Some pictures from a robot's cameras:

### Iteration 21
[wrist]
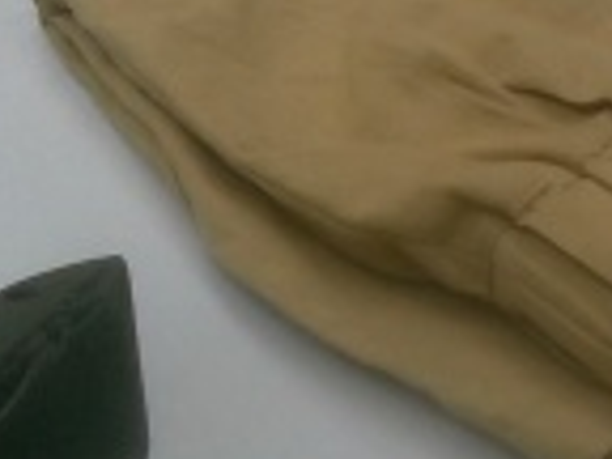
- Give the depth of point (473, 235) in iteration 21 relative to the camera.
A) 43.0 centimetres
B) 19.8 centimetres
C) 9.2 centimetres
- B
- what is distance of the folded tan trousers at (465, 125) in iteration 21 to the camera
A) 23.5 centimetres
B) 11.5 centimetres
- A

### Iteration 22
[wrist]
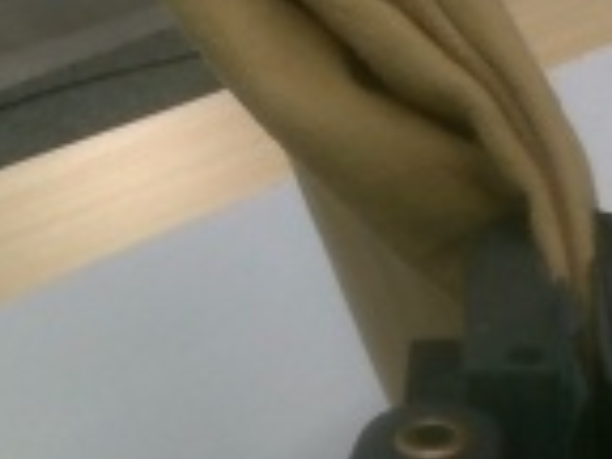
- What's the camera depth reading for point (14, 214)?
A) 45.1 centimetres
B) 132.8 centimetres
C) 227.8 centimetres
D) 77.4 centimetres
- A
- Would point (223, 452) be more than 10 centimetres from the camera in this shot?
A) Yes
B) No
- A
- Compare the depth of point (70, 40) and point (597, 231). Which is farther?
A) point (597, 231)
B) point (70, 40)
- B
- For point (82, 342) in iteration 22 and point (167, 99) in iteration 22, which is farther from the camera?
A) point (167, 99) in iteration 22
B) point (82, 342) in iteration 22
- A

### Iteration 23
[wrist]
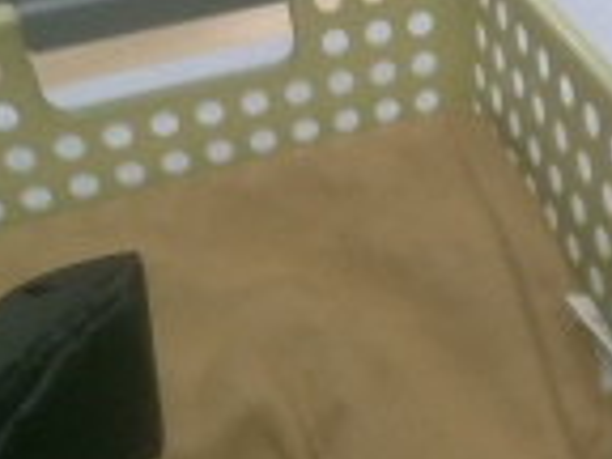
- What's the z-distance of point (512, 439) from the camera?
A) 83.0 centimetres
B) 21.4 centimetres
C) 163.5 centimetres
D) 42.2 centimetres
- B
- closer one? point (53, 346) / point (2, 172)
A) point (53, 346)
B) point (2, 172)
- A
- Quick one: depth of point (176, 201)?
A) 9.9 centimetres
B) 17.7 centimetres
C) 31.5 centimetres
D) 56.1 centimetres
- C
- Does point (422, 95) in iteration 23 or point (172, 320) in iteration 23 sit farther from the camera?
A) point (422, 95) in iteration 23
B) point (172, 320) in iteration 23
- A

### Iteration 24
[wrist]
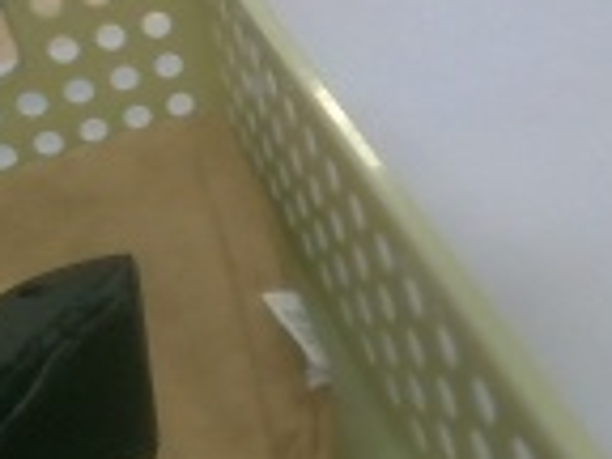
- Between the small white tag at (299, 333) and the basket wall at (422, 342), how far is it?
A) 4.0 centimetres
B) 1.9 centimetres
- A
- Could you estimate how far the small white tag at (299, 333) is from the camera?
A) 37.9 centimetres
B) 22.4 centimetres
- B
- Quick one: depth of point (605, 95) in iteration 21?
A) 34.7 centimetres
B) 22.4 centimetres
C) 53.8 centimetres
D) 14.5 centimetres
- B
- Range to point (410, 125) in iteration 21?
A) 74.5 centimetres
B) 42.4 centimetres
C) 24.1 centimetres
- C
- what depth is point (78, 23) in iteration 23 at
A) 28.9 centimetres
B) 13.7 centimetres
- A
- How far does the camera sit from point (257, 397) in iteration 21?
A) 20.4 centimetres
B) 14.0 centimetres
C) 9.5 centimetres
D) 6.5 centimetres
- A
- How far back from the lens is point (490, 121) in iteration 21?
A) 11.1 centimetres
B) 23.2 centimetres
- B
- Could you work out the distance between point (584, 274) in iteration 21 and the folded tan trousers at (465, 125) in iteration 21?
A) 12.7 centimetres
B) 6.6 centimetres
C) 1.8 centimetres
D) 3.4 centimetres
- B
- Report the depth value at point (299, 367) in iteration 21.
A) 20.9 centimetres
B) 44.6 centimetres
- A
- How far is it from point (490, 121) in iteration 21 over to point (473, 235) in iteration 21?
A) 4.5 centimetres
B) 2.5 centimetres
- A
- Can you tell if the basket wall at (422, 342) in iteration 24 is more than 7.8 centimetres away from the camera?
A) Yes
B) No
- A
